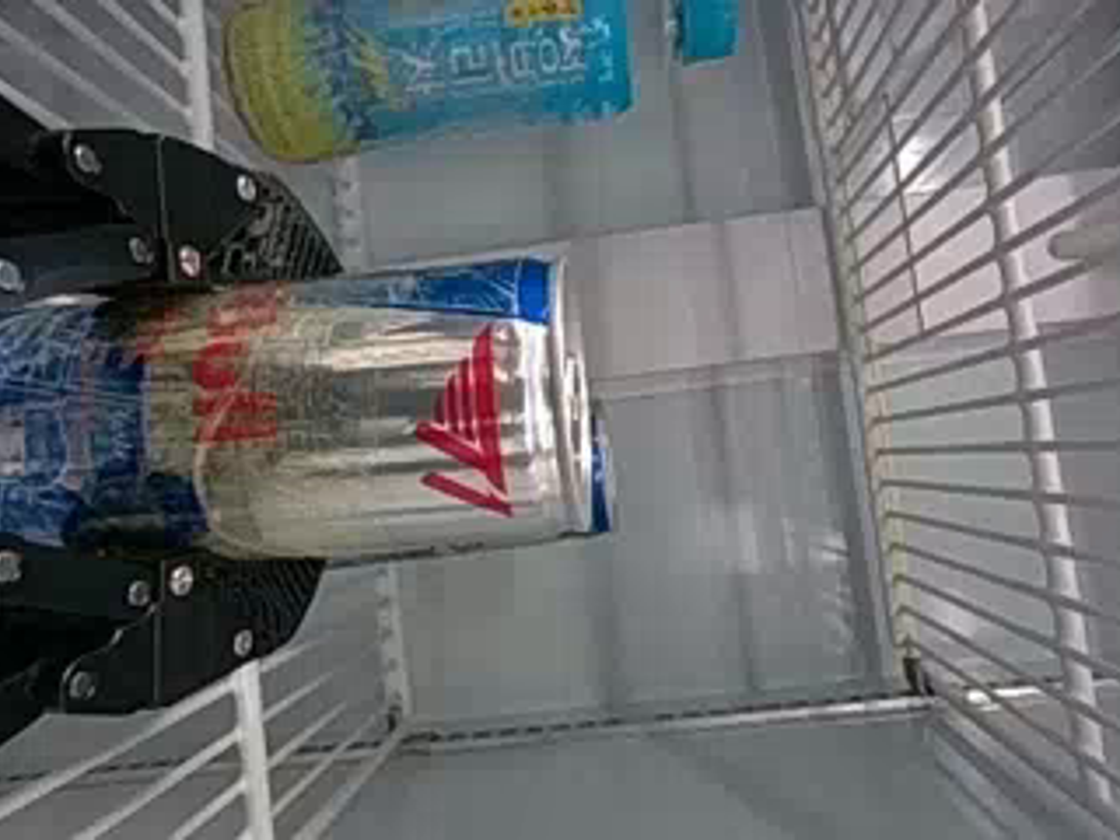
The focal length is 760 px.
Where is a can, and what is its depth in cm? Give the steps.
Location: (330, 418)
Edge pixels: (252, 289), (278, 554)
Span in the image = √((278 − 252)² + (554 − 289)²) = 266 px
Physical span ≈ 5.0 cm
Depth = focal length × physical span ÷ span in the image = 760 × 5.0 ÷ 266 = 14.3 cm
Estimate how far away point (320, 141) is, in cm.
31.9
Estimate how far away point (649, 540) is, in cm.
43.9
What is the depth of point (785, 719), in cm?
38.9
